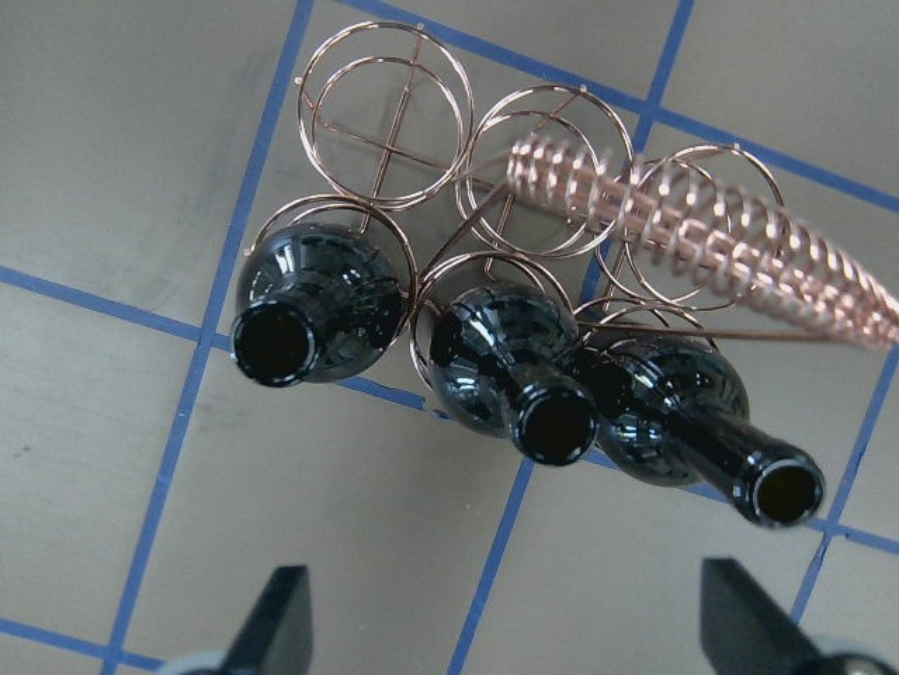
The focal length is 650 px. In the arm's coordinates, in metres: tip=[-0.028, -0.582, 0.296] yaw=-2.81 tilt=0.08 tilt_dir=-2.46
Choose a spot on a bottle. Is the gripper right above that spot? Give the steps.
Bottle: pixel (500, 355)
Spot straight below the gripper: (440, 393)
Error right in the picture ≈ 0.016 m
Error up in the picture ≈ 0.045 m
Picture right, in the arm's axes = (cos(yaw), sin(yaw)) = (cos(-2.81), sin(-2.81)) = (-0.946, -0.326)
Picture up, in the arm's axes = (-sin(yaw), cos(yaw)) = (0.326, -0.946)
Move = error right × picture right + error up × picture up = 0.016 × (-0.946, -0.326) + 0.045 × (0.326, -0.946) = (0.000, -0.048) m
Target = tip + move = (-0.028, -0.582) + (0.000, -0.048) = (-0.028, -0.630) m
Length of the move = √(0.000² + (-0.048)²) = 0.048 m
Lined up (within 0.02 m)? 0.048 ≥ 0.02, so no
